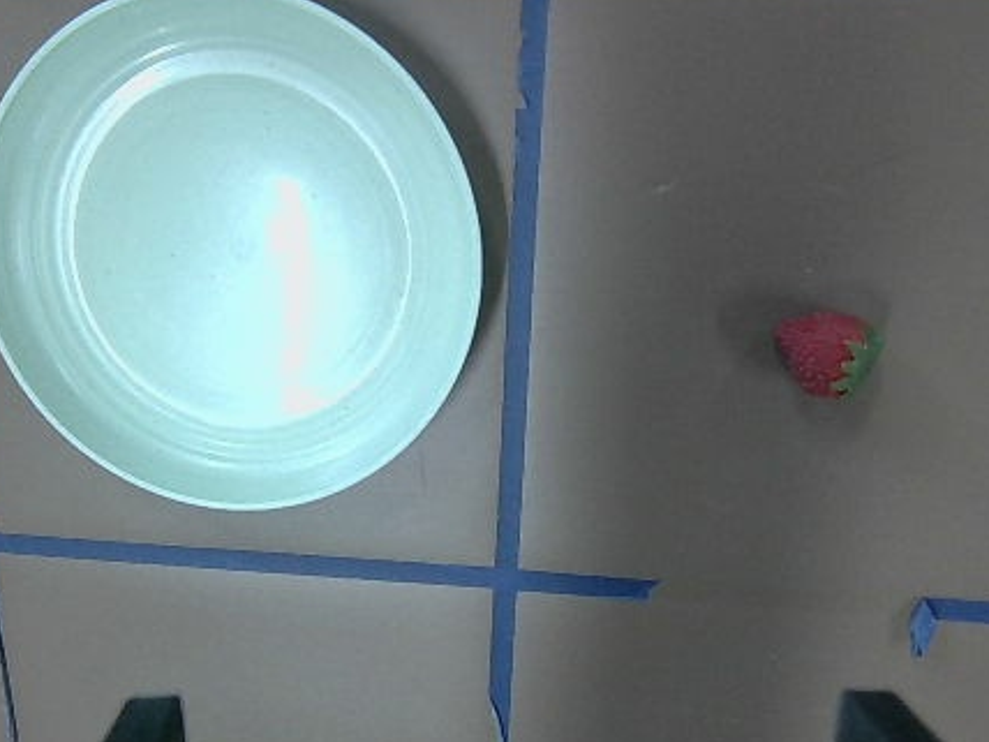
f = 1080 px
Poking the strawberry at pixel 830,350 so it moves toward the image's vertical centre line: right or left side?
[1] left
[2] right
2
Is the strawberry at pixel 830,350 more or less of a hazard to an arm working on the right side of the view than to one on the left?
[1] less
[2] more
2
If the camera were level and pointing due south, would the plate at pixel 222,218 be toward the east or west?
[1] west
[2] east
2
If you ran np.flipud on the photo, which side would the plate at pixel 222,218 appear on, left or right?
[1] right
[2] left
2
